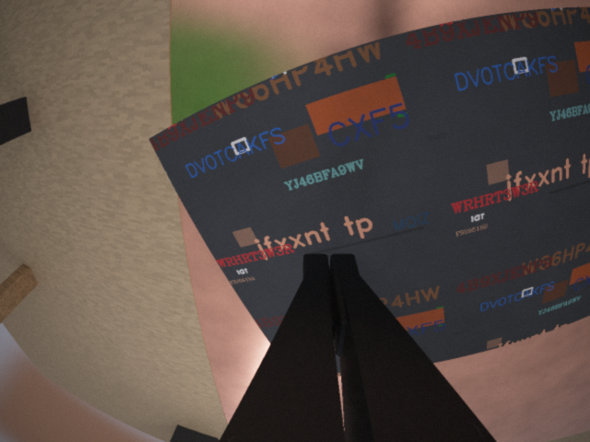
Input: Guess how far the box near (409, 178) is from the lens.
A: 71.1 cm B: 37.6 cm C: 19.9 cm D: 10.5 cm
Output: D
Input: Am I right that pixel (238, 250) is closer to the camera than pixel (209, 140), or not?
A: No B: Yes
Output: A
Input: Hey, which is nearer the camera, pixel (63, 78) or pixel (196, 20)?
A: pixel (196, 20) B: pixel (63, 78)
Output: A
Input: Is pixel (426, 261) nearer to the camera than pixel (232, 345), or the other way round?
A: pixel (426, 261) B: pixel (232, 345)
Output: A
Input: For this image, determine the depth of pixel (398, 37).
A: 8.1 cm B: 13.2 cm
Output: A
